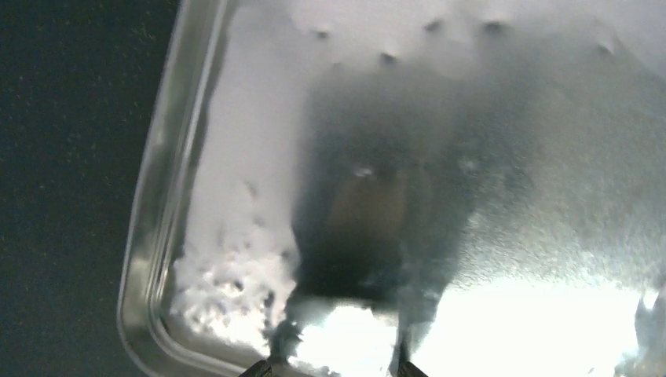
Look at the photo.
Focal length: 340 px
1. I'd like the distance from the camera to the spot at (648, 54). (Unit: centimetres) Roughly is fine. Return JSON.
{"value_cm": 9}
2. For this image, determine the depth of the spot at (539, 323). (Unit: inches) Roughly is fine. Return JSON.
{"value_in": 4}
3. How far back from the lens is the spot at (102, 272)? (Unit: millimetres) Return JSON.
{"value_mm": 117}
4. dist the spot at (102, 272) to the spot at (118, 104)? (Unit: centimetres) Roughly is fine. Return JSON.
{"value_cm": 6}
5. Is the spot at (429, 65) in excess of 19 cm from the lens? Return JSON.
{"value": false}
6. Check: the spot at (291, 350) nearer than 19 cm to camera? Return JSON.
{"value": true}
